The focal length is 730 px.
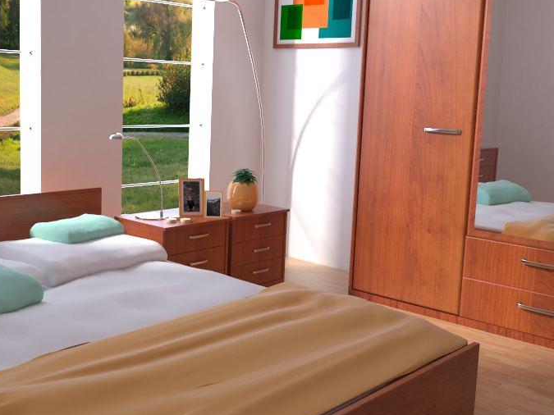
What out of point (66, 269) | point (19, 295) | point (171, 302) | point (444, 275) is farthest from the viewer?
point (444, 275)

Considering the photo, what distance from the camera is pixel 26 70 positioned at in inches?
140

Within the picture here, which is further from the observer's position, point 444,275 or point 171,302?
point 444,275

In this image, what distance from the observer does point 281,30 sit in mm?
4585

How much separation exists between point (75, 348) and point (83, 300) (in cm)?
50

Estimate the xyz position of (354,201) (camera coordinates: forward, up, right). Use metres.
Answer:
(3.81, 0.03, 0.40)

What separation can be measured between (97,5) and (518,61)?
2.06 meters

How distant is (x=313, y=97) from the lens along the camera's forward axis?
4486mm

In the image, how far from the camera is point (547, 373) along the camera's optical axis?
2.95 meters

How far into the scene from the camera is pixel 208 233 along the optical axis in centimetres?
352

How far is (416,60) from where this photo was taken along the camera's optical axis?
11.5 feet

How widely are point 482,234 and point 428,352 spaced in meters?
1.32

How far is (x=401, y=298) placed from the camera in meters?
3.70

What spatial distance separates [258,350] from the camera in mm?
2077

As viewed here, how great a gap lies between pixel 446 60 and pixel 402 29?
0.92 feet

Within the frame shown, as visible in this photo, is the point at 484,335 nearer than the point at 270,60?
Yes

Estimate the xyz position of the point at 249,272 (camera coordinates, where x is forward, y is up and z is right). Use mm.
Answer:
(3816, -341, -147)

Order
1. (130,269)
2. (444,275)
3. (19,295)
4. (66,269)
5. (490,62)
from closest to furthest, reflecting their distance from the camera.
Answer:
(19,295) → (66,269) → (130,269) → (490,62) → (444,275)

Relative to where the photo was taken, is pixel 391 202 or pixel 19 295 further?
pixel 391 202

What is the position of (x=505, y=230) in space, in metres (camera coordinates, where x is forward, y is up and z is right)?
(3.32, -0.10, 1.01)

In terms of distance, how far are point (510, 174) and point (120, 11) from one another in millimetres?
2123

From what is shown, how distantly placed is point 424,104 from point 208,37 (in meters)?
1.51

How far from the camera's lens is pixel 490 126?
3.31m
